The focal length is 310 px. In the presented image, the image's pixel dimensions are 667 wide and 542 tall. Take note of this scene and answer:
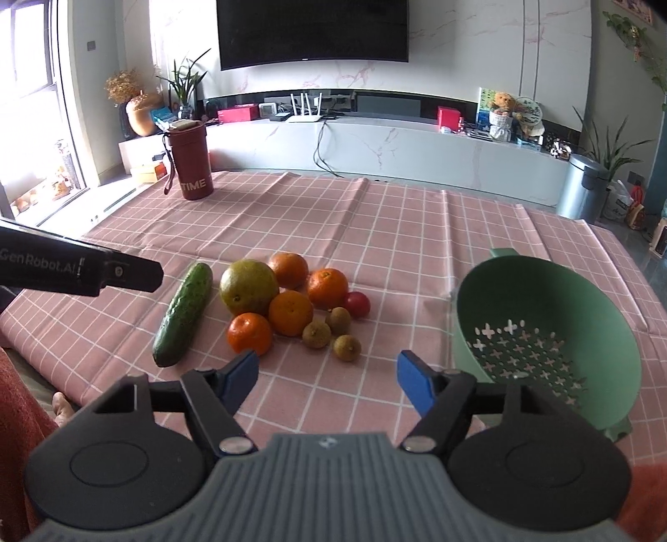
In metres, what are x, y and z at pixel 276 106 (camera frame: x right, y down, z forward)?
(-0.355, -1.183, 1.871)

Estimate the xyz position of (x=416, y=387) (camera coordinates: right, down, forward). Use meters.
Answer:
(0.033, 0.039, 0.109)

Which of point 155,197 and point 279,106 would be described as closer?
point 155,197

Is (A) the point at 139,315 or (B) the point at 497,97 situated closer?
(A) the point at 139,315

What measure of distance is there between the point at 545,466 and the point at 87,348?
0.431m

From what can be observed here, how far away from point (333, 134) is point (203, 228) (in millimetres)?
1423

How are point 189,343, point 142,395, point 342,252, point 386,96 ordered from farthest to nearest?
point 386,96 → point 342,252 → point 189,343 → point 142,395

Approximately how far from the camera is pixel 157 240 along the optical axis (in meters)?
0.478

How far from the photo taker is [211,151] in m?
1.924

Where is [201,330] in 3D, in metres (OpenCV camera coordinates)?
(-0.141, 0.056, 0.326)

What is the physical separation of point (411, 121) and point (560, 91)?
1.055 metres

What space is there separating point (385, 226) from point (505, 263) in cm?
23.9

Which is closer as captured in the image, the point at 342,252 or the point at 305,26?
the point at 342,252

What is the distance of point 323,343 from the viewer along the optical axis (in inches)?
11.73

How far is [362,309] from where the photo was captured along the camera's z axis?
32.8cm

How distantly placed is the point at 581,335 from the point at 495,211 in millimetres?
351

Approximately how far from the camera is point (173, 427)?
22.6 centimetres

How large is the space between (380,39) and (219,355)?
183.7 cm

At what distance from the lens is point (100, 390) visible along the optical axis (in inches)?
9.96

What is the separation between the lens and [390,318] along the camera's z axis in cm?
33.6

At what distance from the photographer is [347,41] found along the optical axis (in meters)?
1.416

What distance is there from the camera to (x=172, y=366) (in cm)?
28.7

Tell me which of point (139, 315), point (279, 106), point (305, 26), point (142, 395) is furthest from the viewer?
point (279, 106)
